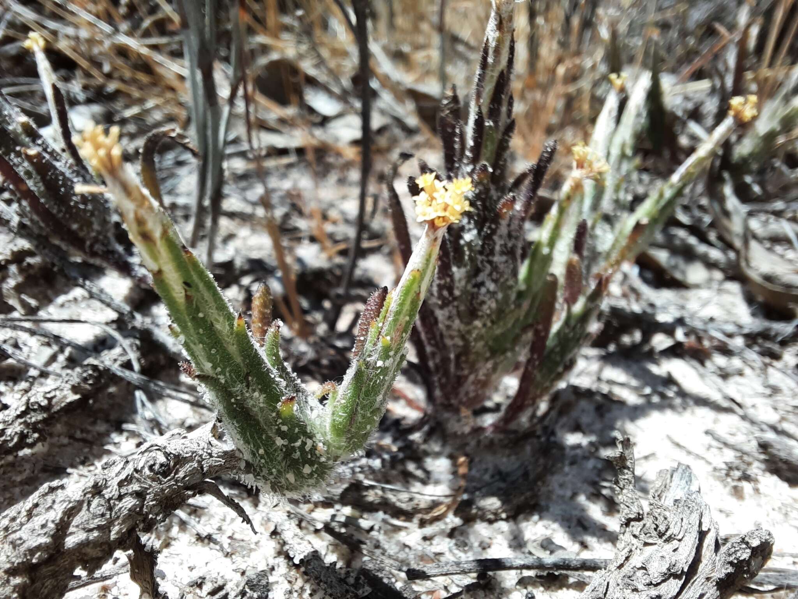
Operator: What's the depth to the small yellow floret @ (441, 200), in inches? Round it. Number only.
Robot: 4
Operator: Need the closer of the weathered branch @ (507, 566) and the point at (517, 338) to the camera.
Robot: weathered branch @ (507, 566)
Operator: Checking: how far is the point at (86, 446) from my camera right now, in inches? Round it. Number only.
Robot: 5
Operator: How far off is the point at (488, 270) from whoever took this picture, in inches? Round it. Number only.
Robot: 5
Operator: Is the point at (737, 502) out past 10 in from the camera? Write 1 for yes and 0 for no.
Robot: 0
